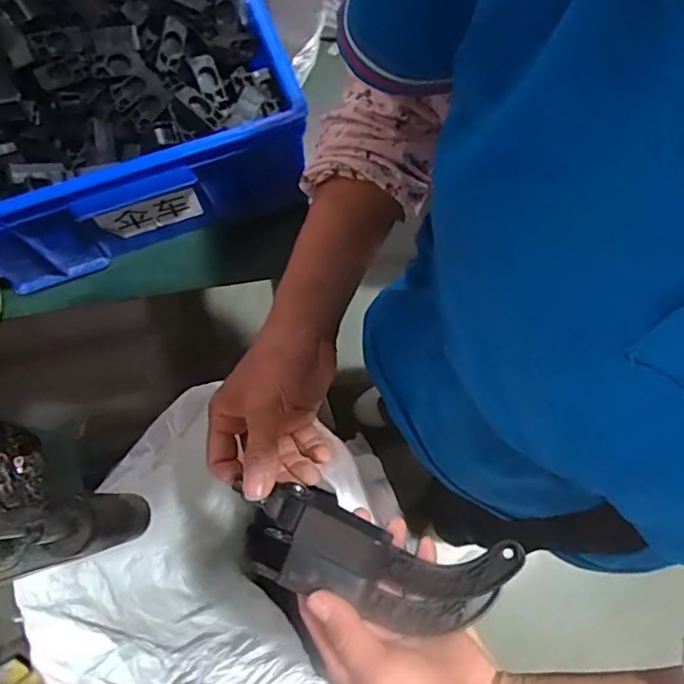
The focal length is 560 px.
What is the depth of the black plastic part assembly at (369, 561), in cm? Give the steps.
Opposite edges: (248, 527), (499, 595)
True size ≈ 16.1 cm
Apparent size = √((499 - 248)² + (595 - 527)²) = 260 px
Distance from the camera = focal length × true size / apparent size = 560 × 16.1 / 260 = 34.7 cm
